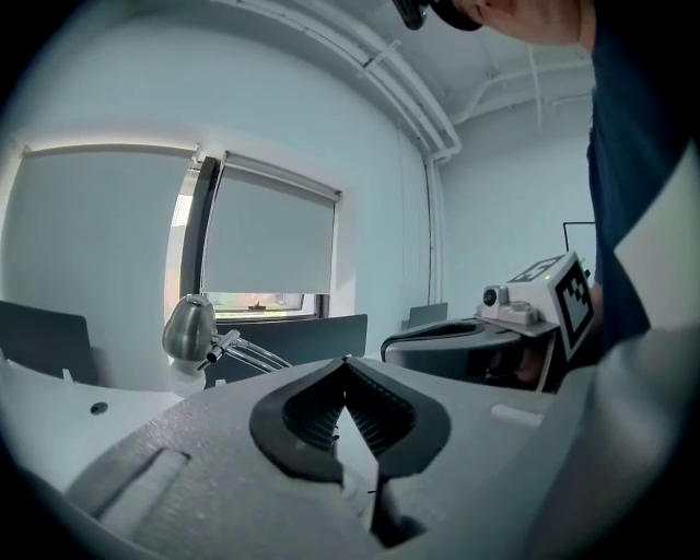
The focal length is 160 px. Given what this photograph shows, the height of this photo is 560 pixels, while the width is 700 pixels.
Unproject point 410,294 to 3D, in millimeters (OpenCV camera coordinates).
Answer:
(512, 134, 1308)

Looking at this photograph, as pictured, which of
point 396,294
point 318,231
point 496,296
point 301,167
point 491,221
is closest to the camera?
point 496,296

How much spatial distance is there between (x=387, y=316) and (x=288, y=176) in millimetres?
1068

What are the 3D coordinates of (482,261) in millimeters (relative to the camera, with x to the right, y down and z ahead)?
(1344, -166, 1384)

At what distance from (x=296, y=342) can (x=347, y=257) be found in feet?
1.798

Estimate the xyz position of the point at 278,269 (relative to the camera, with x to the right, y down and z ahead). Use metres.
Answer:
(-0.364, -0.046, 0.817)

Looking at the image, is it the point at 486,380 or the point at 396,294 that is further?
the point at 396,294

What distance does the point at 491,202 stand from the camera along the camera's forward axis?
1299 millimetres

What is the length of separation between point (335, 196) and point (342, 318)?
777 millimetres

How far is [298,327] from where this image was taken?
0.610 metres

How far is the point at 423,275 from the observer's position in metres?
1.470

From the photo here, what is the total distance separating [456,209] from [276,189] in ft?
5.906

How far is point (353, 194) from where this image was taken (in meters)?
0.949

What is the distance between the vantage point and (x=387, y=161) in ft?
3.751

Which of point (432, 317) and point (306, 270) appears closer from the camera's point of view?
point (306, 270)

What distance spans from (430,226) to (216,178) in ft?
5.906

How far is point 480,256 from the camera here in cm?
140.1

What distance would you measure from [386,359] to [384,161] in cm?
142.2

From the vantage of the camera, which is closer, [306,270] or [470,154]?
[306,270]

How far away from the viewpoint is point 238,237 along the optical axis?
26.95 inches

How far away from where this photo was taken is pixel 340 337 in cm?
73.7

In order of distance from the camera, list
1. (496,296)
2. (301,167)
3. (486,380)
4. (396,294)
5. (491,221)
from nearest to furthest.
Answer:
(486,380) < (496,296) < (301,167) < (396,294) < (491,221)

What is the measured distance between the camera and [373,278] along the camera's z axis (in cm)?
100.5
